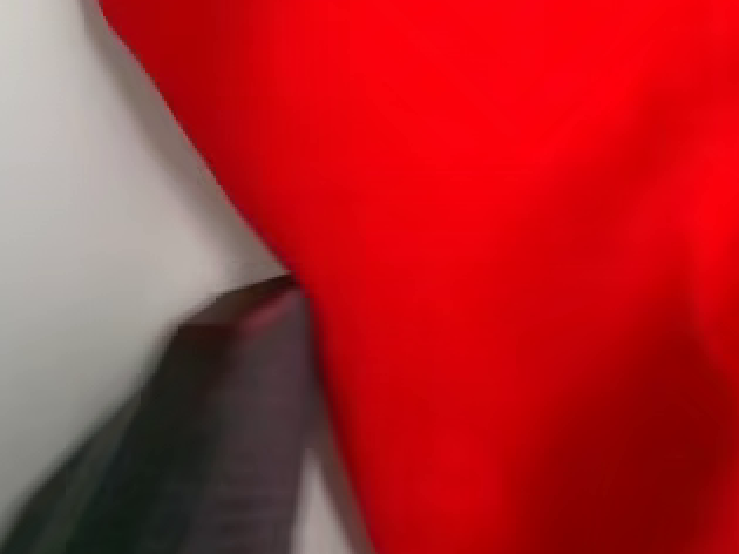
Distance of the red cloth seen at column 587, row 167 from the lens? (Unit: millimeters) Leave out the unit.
105

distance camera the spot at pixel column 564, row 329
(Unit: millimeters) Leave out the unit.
98

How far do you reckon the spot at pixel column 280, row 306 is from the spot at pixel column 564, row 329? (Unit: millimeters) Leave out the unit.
31

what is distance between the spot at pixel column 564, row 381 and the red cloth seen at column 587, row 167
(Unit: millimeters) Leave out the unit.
26

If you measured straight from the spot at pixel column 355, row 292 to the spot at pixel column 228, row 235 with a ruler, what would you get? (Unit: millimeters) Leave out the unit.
14

